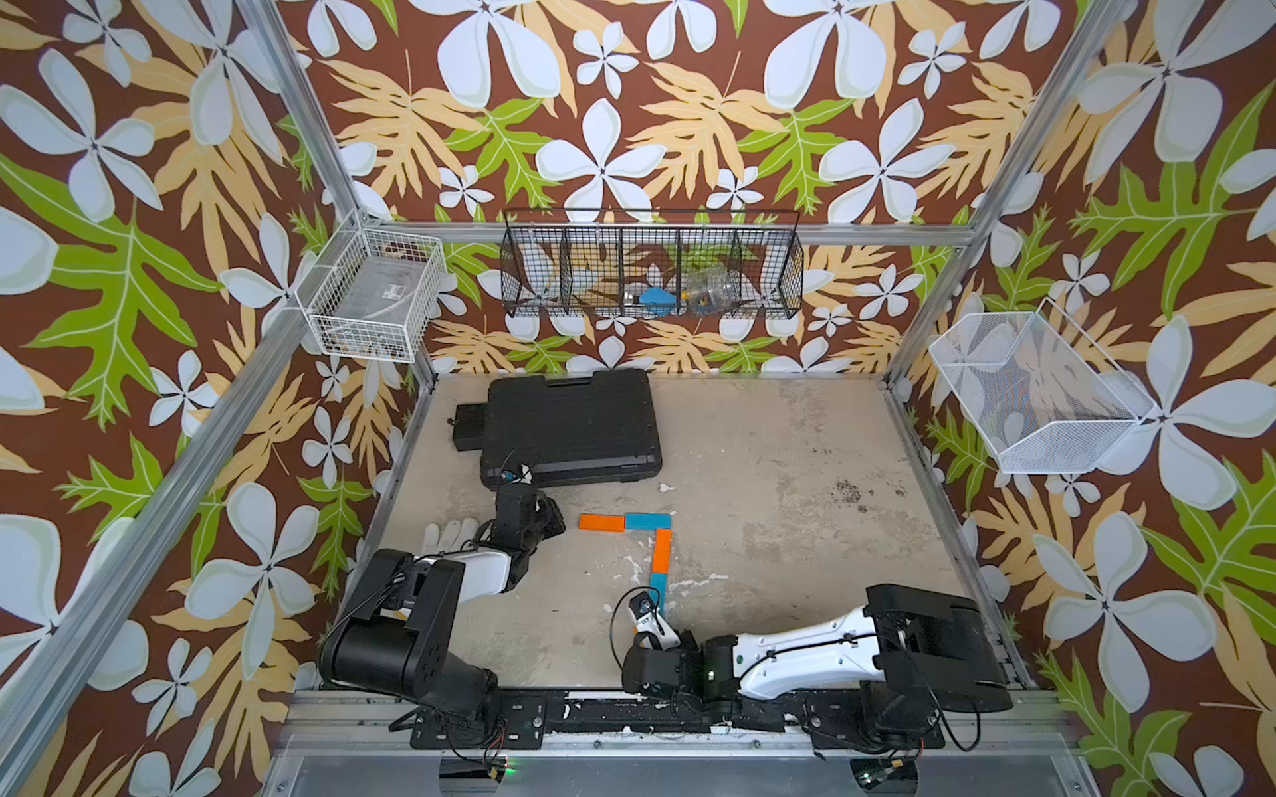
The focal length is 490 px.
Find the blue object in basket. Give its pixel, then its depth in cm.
(655, 299), 96.0 cm
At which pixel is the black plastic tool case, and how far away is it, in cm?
(530, 433), 101.9 cm
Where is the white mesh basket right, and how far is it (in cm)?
(1042, 400), 80.9 cm
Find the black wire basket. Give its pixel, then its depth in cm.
(593, 263), 98.0 cm
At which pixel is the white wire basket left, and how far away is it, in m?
(365, 294), 0.875 m
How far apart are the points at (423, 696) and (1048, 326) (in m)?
1.02
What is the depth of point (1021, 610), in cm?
86.4
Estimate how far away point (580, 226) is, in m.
0.93
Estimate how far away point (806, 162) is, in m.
0.86
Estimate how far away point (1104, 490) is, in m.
0.70
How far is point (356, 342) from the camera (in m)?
0.80
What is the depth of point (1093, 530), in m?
0.71
